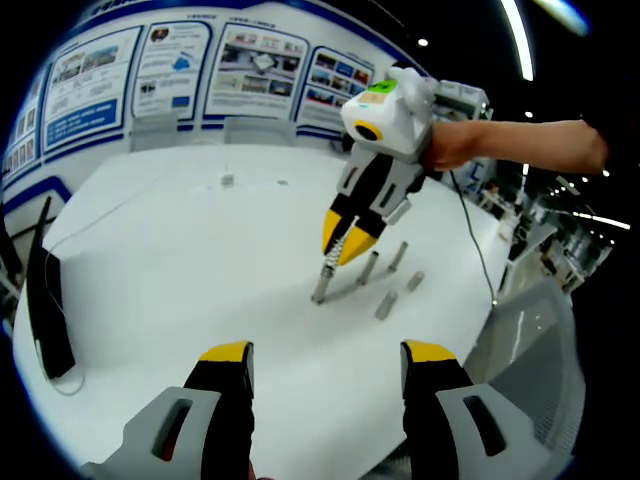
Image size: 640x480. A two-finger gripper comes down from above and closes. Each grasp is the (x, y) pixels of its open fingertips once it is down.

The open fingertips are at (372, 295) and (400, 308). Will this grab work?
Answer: Yes

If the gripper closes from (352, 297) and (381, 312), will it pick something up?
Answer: No

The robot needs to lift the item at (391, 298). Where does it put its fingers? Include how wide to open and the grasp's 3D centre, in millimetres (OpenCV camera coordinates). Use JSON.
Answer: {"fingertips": [[375, 299], [395, 313]], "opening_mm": 36, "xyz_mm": [87, 86, 280]}

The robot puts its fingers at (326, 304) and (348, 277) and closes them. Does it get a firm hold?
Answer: No

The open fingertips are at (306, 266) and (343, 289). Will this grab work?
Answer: Yes

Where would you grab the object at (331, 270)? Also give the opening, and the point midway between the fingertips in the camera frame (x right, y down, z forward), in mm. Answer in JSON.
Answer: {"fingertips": [[310, 286], [336, 274]], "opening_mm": 42, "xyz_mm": [1, 41, 246]}

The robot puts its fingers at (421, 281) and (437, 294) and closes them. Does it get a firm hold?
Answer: No

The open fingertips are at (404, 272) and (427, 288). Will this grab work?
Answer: Yes

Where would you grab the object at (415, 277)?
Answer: [[407, 274], [423, 288]]

